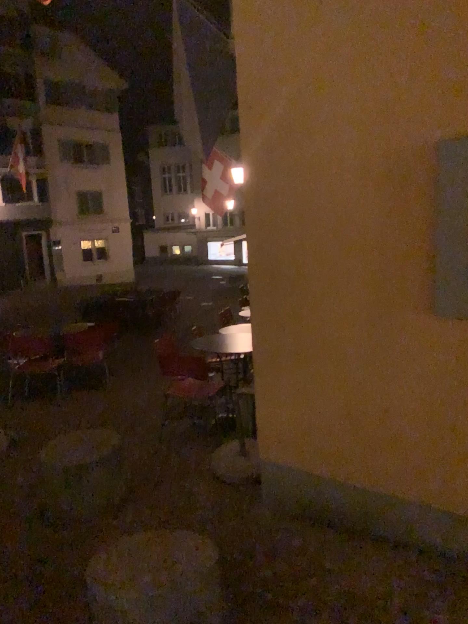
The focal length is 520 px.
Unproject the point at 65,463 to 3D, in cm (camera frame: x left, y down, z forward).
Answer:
(97, 92, 299)

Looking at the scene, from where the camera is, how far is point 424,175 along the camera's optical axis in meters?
2.10

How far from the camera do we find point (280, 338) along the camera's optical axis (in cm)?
265

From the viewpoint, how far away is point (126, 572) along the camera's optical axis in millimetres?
1861

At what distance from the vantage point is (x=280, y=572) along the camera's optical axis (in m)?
2.38

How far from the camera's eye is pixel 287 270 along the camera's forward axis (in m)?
2.56

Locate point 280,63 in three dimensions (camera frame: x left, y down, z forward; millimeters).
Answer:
(-218, -1115, 2379)

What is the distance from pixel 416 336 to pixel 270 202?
3.09 ft

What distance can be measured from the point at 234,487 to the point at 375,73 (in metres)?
2.53

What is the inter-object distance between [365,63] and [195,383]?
258 centimetres

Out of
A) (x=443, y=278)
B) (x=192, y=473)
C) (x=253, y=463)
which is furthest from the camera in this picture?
(x=192, y=473)

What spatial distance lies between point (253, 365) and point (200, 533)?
0.97 m

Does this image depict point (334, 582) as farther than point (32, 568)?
No

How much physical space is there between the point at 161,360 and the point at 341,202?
215 cm

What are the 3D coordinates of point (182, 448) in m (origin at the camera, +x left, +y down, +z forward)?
(0.41, 1.16, 4.19)

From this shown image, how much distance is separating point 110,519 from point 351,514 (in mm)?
1406

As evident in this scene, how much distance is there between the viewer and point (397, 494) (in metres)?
2.42

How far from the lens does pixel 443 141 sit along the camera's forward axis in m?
2.03

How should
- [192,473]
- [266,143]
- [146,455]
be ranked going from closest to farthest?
[266,143], [192,473], [146,455]

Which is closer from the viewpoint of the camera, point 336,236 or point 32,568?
point 336,236

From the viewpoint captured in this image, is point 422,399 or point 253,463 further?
point 253,463

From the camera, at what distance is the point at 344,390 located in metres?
2.50

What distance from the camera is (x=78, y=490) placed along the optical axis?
3.03 m
